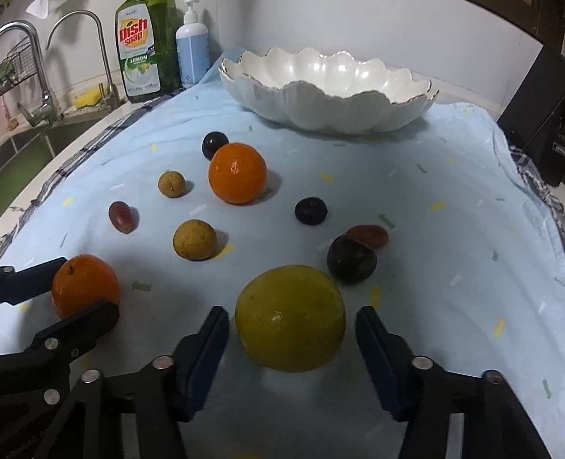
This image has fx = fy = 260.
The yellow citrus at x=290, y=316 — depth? roughly 9.1 cm
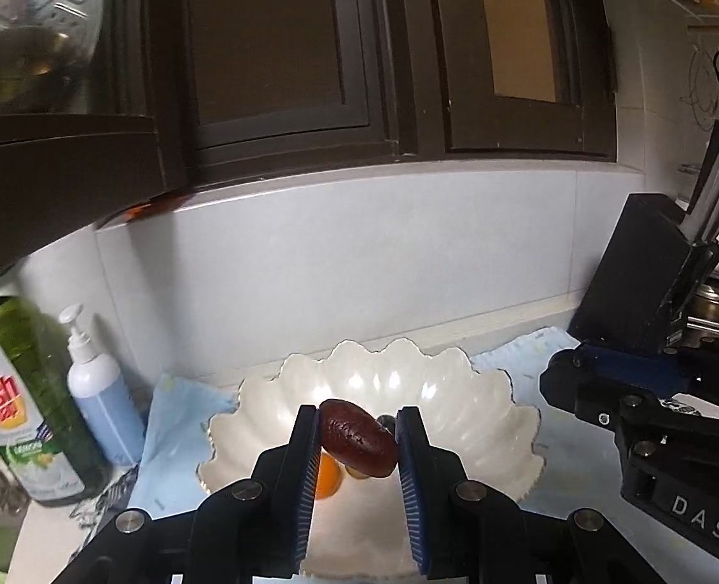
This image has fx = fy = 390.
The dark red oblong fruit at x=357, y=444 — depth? roughly 10.8 cm
